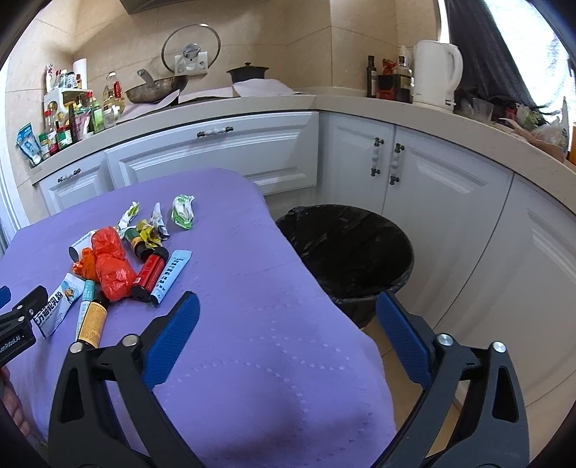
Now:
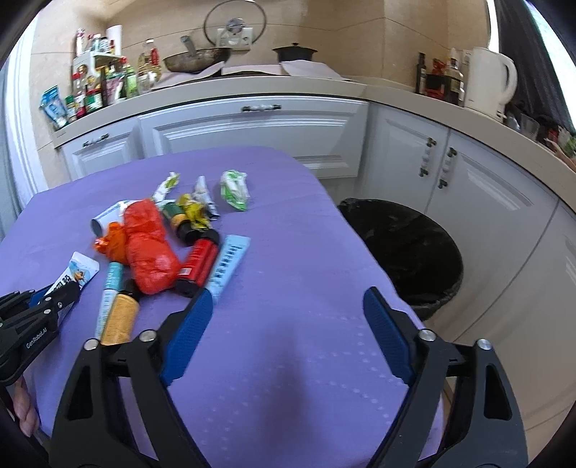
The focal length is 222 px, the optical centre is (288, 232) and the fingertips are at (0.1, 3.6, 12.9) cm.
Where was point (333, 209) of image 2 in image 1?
[267, 218]
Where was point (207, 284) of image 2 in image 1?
[154, 288]
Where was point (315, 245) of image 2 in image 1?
[244, 251]
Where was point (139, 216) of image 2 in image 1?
[103, 240]
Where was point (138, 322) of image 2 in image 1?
[107, 324]
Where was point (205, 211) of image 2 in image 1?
[158, 232]
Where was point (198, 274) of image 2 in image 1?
[147, 281]
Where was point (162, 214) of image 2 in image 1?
[124, 238]
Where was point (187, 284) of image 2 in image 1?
[139, 290]
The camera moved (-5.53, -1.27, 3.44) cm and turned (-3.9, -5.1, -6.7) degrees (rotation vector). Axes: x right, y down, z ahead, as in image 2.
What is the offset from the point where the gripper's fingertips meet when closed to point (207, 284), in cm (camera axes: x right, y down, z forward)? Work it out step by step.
Same point in image 1: (154, 288)
Lens distortion: too large to triangulate
Estimated depth ~ 15.9 cm
Right of the camera ~ -6.2 cm
Down from the camera ~ 4.0 cm
From the fingertips = (right, down, depth) - fingertips = (-6.2, 4.0, 15.9) - (0.1, 3.6, 12.9) = (-6.3, 0.4, 3.0) cm
Between the fingers? no
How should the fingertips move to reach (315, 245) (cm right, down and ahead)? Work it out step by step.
Same point in image 1: (244, 251)
Lens distortion: small
Without the rotation = (244, 251) rotated by (3.9, 5.1, 6.7) degrees = (263, 232)
Disparity in x = 263 - 315 = -52 px
Pixels from centre = 263 - 288 = -25 px
Depth = (focal length * move right - pixels from centre * move ahead) / disparity = (222 * (-5.53) - (-25) * 3.44) / (-52) = (-1227.66 - (-86)) / (-52) = -1141.66 / (-52) = 22.0 cm
Right of the camera = (x - centre x) * depth / focal length = (315 - 288) * 22.0 / 222 = 2.7 cm
Down from the camera = (y - centre y) * depth / focal length = (245 - 232) * 22.0 / 222 = 1.3 cm
From the fingertips = (right, down, depth) - fingertips = (2.7, 1.3, 22.0) - (0.1, 3.6, 12.9) = (2.6, -2.3, 9.1) cm
Between the fingers? no
